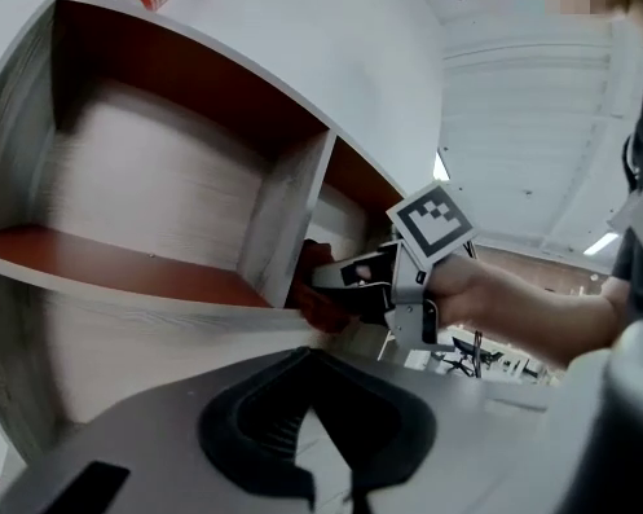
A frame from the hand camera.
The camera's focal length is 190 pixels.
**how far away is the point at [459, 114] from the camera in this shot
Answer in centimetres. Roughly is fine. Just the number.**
162

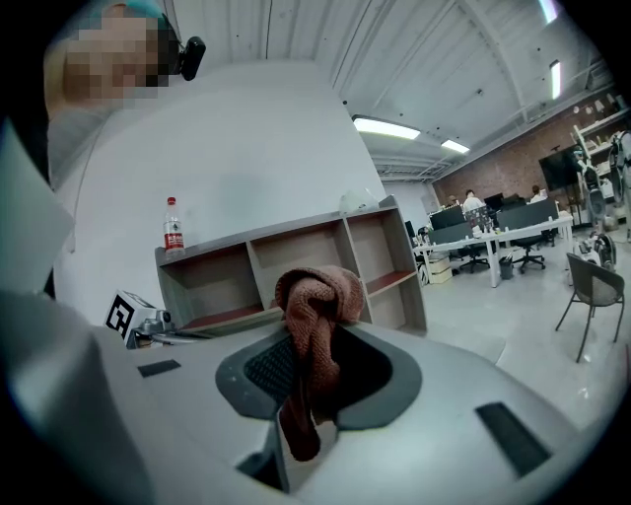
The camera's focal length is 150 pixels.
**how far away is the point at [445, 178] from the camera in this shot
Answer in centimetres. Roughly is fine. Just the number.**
385

